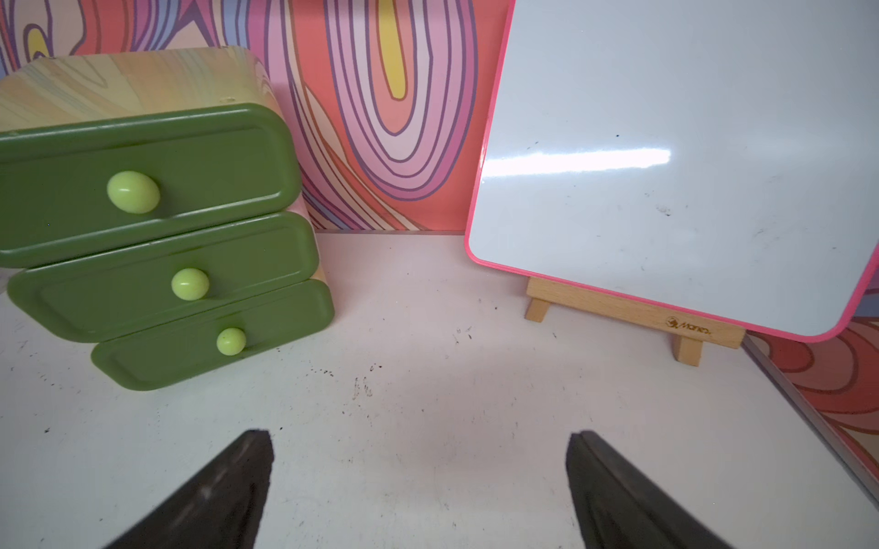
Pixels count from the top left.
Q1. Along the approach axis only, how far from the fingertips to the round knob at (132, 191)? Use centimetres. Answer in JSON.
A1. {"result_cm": 12.3}

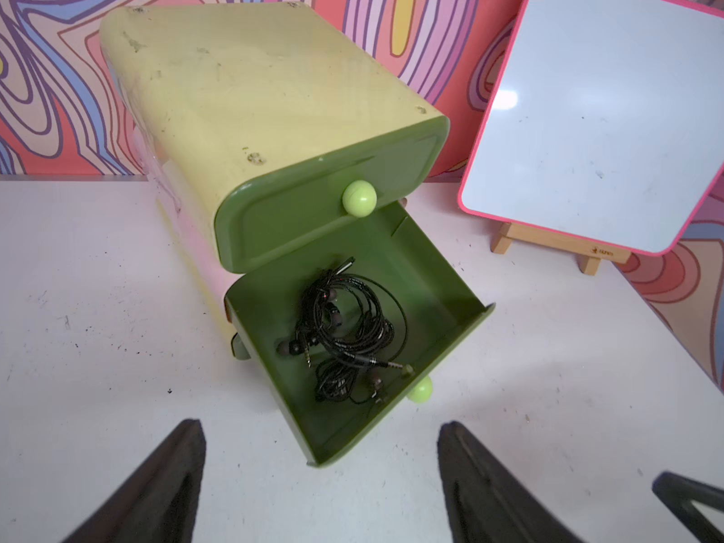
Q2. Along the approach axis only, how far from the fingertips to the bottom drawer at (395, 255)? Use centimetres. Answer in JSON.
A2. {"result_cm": 23.7}

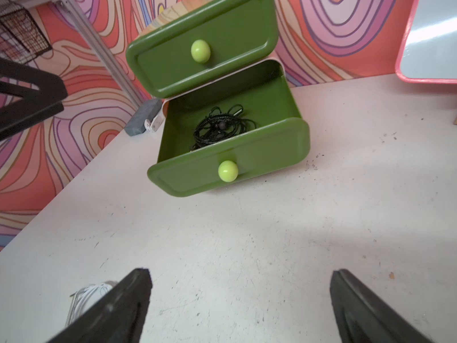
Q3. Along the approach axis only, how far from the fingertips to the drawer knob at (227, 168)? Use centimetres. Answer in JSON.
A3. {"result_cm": 14.6}

